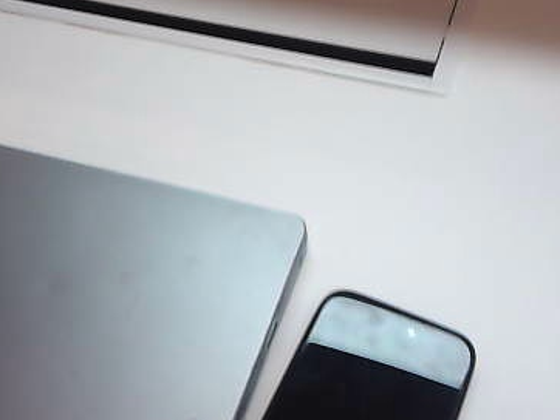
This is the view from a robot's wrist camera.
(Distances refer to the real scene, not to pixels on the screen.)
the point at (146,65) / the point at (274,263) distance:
19.6 cm
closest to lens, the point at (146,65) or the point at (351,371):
the point at (351,371)
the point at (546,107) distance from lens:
43.3 cm
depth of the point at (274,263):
36.7 cm
